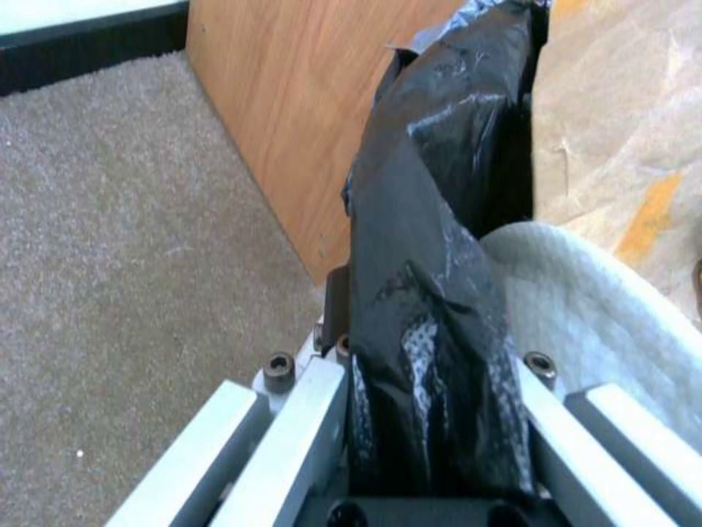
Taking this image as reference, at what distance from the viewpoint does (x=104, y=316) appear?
36.5 centimetres

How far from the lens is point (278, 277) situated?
47.7 centimetres

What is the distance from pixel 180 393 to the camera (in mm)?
379

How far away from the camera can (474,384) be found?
0.076 meters

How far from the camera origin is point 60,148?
38.9 cm

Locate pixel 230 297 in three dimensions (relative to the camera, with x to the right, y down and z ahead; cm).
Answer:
(-14.7, 3.3, 43.7)

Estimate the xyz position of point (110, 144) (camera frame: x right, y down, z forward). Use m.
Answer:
(-0.284, -0.104, 0.418)

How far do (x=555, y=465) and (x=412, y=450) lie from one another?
29 millimetres

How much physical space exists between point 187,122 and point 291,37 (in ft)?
0.642

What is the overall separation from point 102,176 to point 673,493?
1.616 ft

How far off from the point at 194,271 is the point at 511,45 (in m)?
0.388

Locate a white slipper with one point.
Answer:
[600, 307]

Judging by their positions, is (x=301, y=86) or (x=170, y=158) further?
(x=170, y=158)

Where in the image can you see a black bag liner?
[431, 278]

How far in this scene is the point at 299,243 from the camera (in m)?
0.490

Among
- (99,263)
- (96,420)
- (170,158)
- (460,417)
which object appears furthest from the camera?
(170,158)

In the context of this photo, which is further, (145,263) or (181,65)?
(181,65)

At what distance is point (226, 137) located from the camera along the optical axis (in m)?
0.500

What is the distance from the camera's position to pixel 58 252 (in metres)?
0.361
